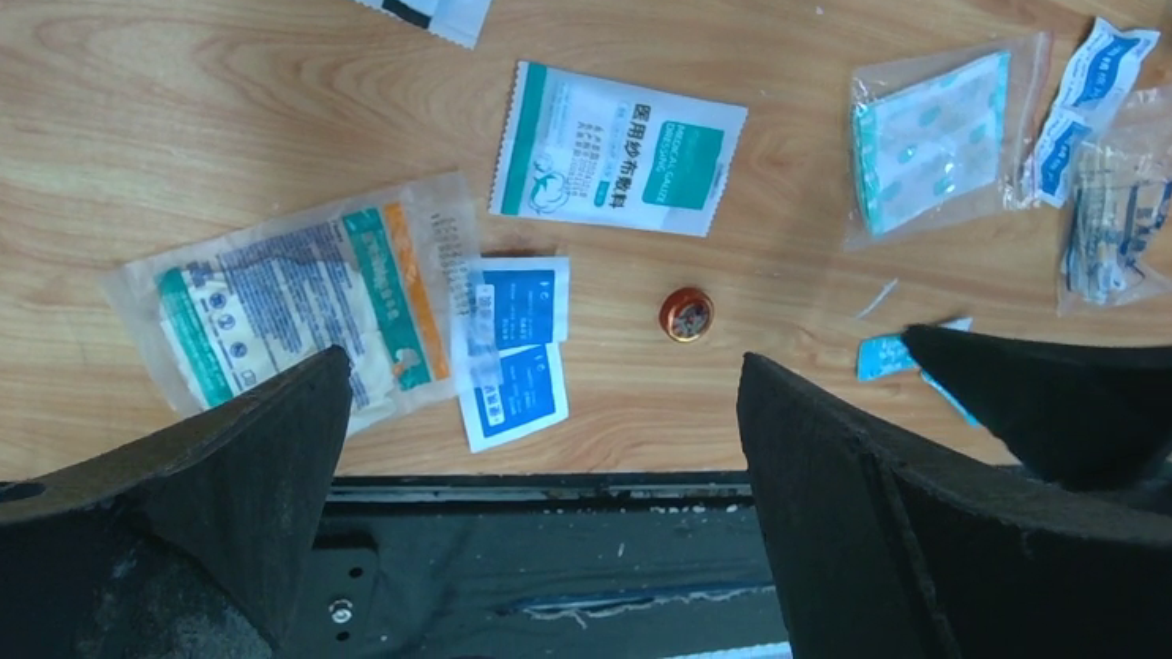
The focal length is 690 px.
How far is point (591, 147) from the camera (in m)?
0.273
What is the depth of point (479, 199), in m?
0.270
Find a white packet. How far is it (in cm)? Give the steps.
Pixel: (615, 160)
Edges: (603, 225), (633, 86)
Size in the image = sqrt((633 - 603)^2 + (225 - 86)^2) = 142 px
True size: about 5.8 cm
Distance = focal length * true size / size in the image = 690 * 5.8 / 142 = 28.2 cm
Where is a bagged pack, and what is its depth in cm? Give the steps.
Pixel: (345, 275)
Edges: (150, 371), (471, 282)
Size in the image = sqrt((471 - 150)^2 + (371 - 282)^2) = 333 px
True size: about 12.1 cm
Distance = focal length * true size / size in the image = 690 * 12.1 / 333 = 25.1 cm
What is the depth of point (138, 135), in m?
0.222
